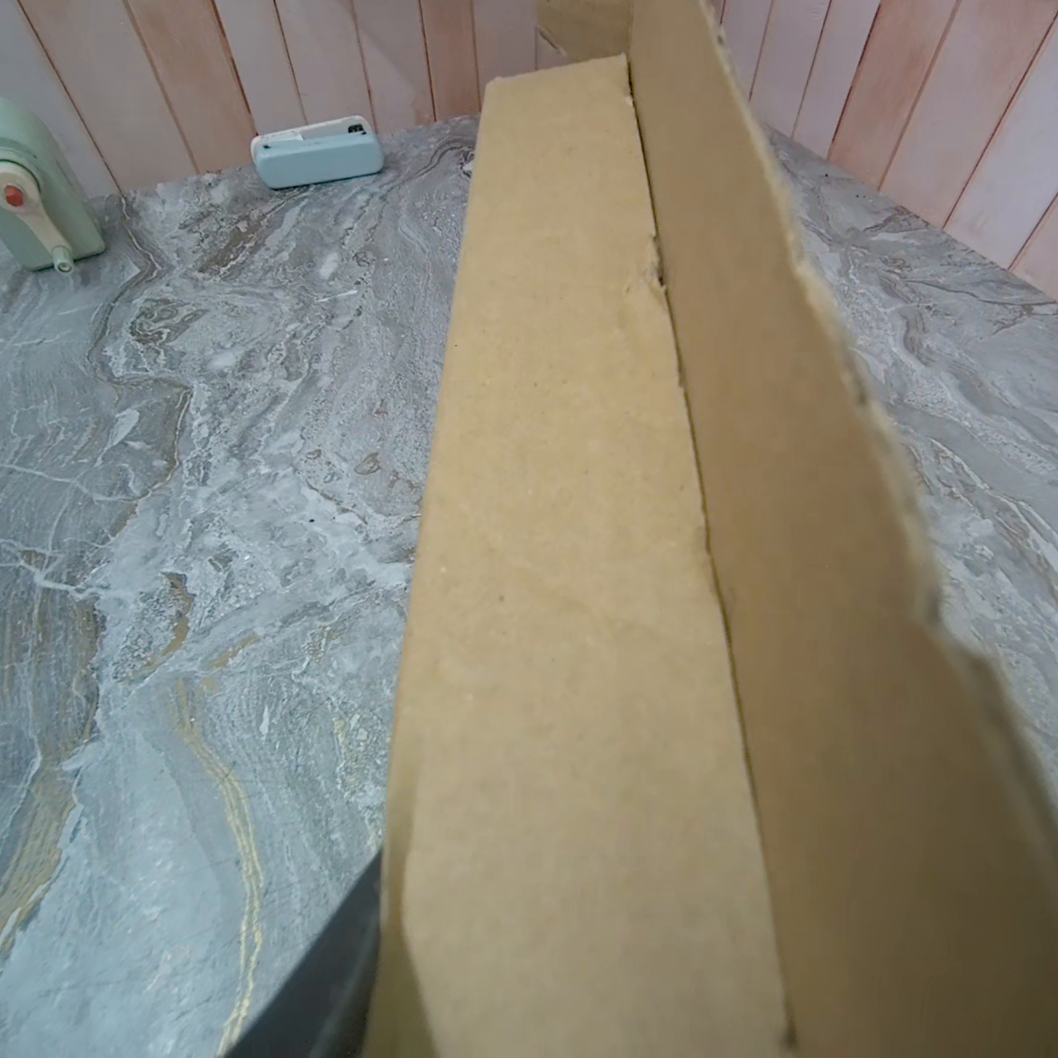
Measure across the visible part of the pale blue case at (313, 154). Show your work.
True size: about 10.3 cm
Opposite edges: (255, 166), (378, 141)
Size in the image = sqrt((378 - 255)^2 + (166 - 141)^2) = 126 px
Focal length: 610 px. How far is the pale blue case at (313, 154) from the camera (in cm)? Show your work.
Depth = focal length * true size / size in the image = 610 * 10.3 / 126 = 49.9 cm
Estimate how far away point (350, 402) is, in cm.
37.6
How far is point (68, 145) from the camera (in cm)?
54.6
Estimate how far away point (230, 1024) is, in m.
0.203
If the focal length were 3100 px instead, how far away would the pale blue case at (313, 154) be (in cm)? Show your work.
Depth = focal length * true size / size in the image = 3100 * 10.3 / 126 = 253.4 cm
